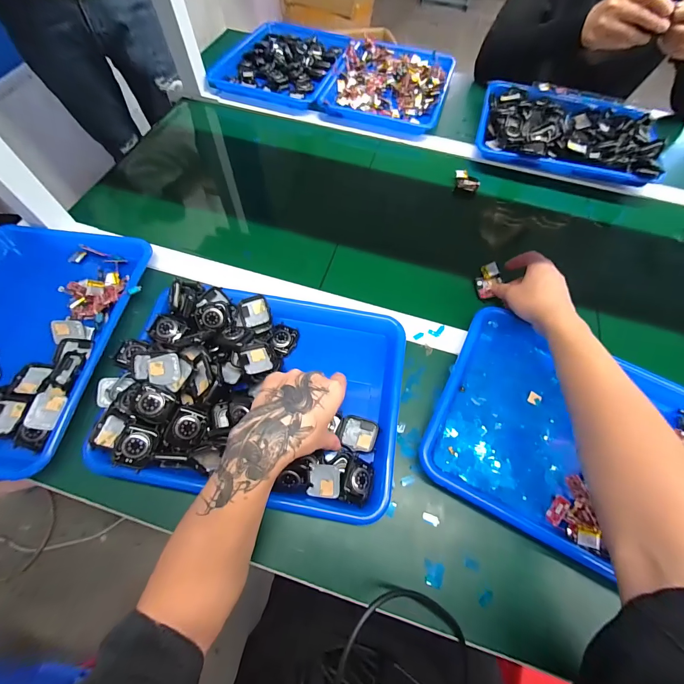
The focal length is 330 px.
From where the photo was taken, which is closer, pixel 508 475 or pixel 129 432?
pixel 129 432

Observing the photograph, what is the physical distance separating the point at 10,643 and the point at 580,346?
1445 millimetres

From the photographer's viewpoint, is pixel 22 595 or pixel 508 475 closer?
pixel 508 475

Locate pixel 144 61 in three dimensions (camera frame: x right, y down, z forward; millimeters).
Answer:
(-477, -678, 794)

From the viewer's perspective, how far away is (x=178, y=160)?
0.977m

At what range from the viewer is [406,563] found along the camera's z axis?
1.111ft

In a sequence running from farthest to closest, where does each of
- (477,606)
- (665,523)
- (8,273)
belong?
(8,273) → (477,606) → (665,523)

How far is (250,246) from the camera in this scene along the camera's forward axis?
1041 mm

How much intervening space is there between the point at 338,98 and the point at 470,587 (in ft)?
2.775

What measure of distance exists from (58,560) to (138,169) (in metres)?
1.111

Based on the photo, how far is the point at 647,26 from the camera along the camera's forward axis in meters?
0.512

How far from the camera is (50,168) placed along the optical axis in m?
0.935

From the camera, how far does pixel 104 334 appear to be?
41.2 cm

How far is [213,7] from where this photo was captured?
142.7 centimetres

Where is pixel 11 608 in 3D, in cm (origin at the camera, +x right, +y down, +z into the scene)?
(-87.2, 70.4, 86.7)

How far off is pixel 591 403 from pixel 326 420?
251 millimetres

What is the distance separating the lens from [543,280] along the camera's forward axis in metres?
0.395

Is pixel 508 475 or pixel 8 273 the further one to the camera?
pixel 8 273

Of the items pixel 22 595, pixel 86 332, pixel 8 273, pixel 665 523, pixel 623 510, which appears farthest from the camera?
pixel 22 595

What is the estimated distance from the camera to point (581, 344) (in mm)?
331

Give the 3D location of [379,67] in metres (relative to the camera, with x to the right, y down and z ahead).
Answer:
(0.087, -0.636, 0.761)

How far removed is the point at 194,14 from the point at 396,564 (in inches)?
80.70

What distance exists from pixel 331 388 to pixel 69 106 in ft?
3.641
